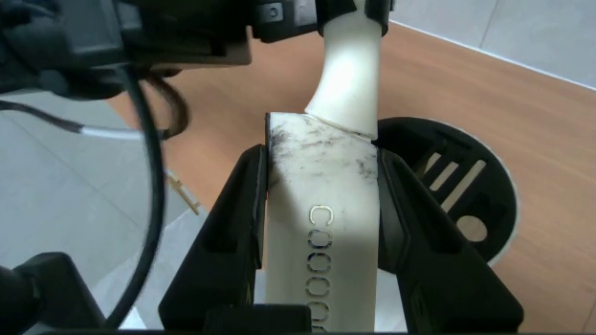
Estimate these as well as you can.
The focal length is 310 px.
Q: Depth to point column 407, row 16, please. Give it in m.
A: 0.707 m.
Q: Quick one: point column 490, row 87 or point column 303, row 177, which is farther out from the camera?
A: Point column 490, row 87.
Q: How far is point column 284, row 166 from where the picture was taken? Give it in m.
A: 0.123 m.
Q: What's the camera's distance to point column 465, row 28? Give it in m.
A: 0.629 m.
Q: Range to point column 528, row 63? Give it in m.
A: 0.584 m.
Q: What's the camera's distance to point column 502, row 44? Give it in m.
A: 0.595 m.
